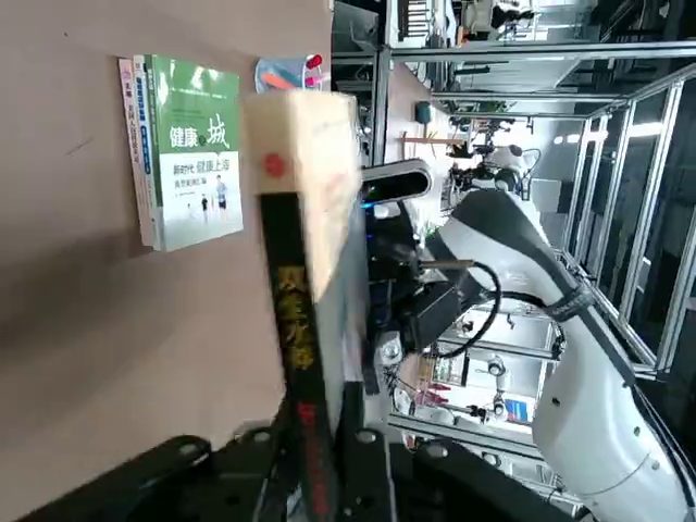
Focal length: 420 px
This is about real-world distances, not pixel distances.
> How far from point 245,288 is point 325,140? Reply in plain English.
The distance from point 325,140 to point 245,288 is 75 centimetres.
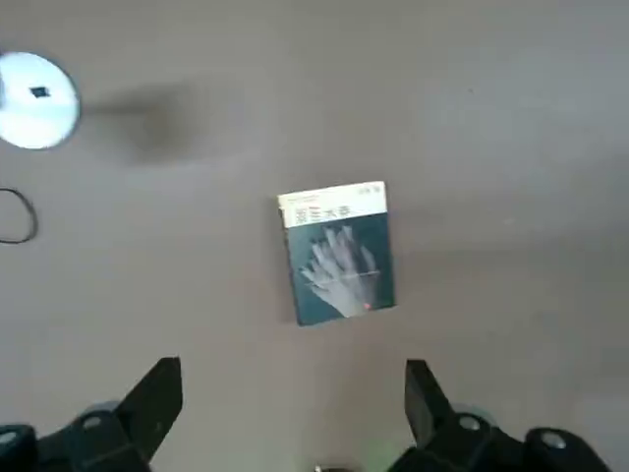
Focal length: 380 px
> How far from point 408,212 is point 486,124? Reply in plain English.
The distance from point 486,124 to point 408,212 is 18 centimetres.
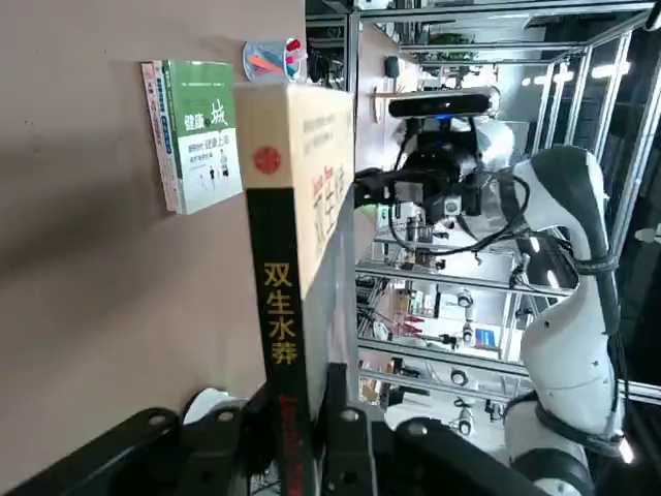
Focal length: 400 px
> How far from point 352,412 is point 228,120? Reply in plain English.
The distance from point 228,120 to point 352,412 is 73 centimetres.
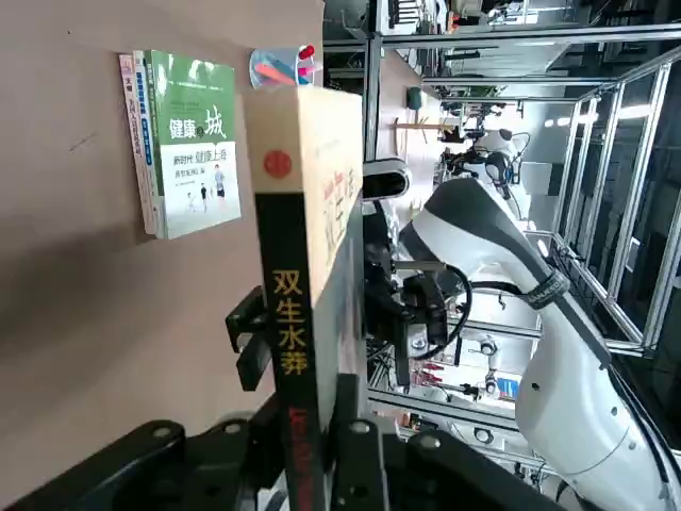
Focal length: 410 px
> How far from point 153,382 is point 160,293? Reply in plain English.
The distance from point 160,293 to point 153,382 is 14 centimetres.
